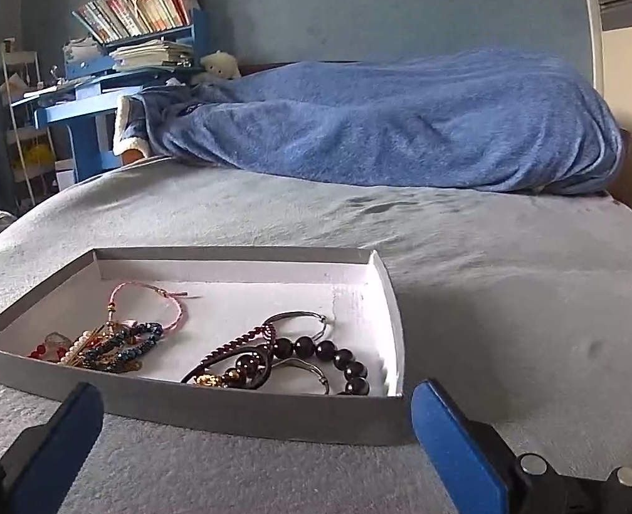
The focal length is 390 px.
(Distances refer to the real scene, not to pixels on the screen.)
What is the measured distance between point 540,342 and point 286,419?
21.9 cm

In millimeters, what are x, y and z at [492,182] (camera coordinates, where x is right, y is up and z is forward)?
(410, 171, 813)

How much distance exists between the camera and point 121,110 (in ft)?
3.024

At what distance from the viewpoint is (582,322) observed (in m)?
0.295

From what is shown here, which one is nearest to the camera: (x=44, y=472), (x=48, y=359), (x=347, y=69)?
(x=44, y=472)

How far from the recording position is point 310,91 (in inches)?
43.35

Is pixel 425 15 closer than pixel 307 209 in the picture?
No

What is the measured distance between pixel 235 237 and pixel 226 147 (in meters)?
0.553

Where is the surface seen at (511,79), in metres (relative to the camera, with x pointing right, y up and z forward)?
(0.531, 0.465, 0.848)

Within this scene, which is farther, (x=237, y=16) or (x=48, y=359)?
(x=237, y=16)

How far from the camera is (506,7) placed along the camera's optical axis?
136.2cm

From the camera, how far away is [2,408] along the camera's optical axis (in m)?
0.181

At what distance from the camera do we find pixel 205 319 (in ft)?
0.989

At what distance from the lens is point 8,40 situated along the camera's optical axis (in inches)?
54.63

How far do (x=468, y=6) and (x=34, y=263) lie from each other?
1.869 metres

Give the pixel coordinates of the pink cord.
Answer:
[149,299]

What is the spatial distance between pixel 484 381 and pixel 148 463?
8.40 inches

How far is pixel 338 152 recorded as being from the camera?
90.8cm
